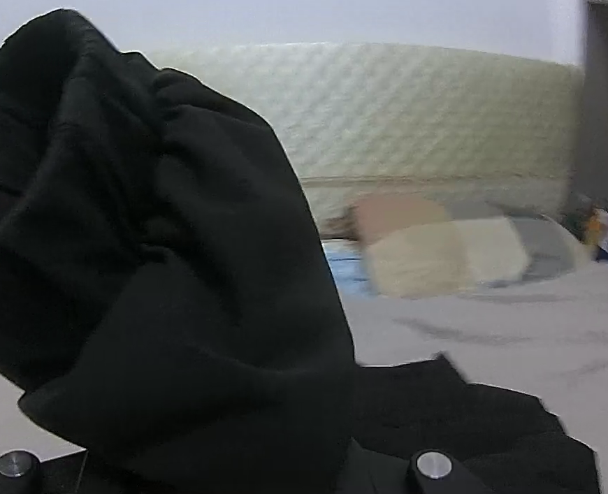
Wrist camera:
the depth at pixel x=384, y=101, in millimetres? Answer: 1071 millimetres.
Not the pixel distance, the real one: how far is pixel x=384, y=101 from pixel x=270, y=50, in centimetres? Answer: 32.0 centimetres.
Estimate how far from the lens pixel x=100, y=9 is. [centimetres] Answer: 94.3 centimetres.
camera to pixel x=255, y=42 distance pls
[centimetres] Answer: 103.6 centimetres.
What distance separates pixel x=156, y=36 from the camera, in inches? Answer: 39.3 inches.
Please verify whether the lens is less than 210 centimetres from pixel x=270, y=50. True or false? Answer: True.
